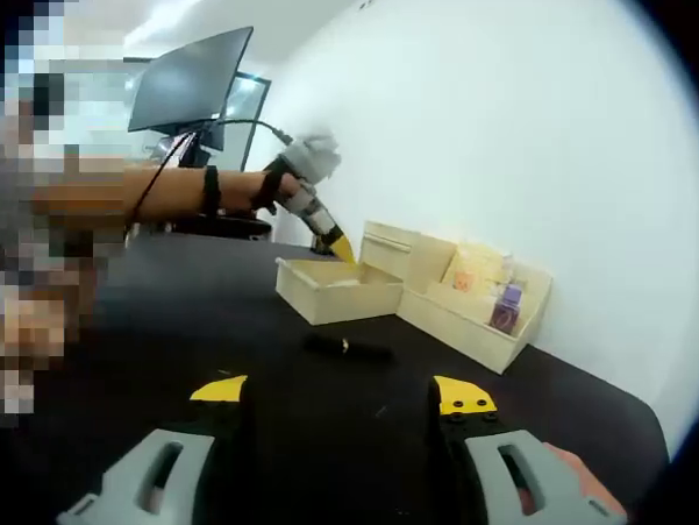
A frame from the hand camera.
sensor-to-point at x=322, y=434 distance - 139 millimetres
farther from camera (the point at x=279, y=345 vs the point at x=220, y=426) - the point at x=279, y=345
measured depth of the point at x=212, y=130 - 1054 millimetres
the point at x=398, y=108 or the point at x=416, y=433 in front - the point at x=416, y=433
